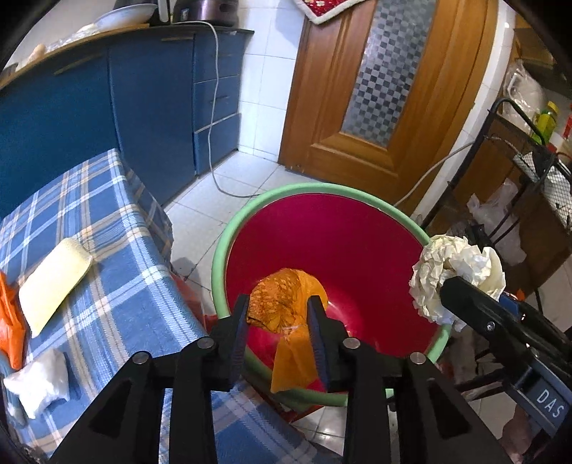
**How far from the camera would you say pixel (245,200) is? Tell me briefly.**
The distance from the camera to pixel (245,200) is 1039 millimetres.

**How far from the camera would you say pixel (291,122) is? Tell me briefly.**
The distance from the camera to pixel (291,122) is 1004 millimetres.

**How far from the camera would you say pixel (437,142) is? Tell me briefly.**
The distance from the camera to pixel (437,142) is 797 millimetres.

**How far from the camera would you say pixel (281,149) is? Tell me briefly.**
The distance from the camera to pixel (281,149) is 1171 millimetres.

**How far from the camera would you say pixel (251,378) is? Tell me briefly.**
The distance from the camera to pixel (251,378) is 152 millimetres.

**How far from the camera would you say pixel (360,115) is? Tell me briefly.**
The distance from the camera to pixel (360,115) is 873 millimetres.

